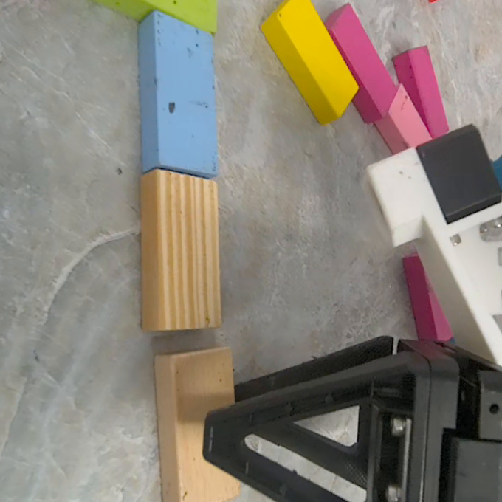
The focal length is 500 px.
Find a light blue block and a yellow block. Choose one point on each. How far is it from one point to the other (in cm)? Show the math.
Light blue block: pixel (175, 47), depth ≈ 20.0 cm
Yellow block: pixel (297, 35), depth ≈ 25.1 cm
Gap in the image plane ≈ 5.5 cm
Depth gap = 25.1 − 20.0 = 5.1 cm
Total distance = √(gap in the image plane² + depth gap²) = √(5.5² + 5.1²) = 7.5 cm
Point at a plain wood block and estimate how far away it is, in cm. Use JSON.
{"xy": [194, 388], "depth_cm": 19.3}
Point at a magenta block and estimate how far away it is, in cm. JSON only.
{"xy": [347, 32], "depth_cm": 28.1}
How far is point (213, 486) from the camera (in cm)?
19.6
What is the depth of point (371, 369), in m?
0.16
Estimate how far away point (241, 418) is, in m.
0.17
